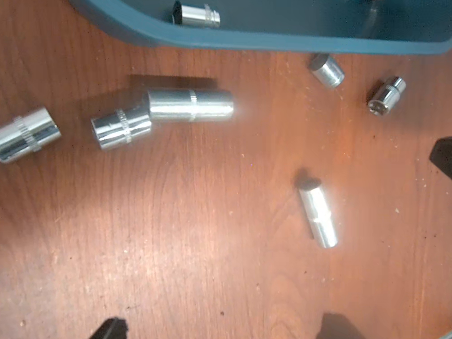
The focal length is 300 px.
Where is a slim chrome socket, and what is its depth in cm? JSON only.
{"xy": [121, 127], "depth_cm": 14.1}
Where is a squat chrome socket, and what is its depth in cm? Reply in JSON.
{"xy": [19, 138], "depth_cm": 12.4}
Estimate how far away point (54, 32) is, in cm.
13.8
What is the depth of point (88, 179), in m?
0.152
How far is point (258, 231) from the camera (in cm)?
20.8
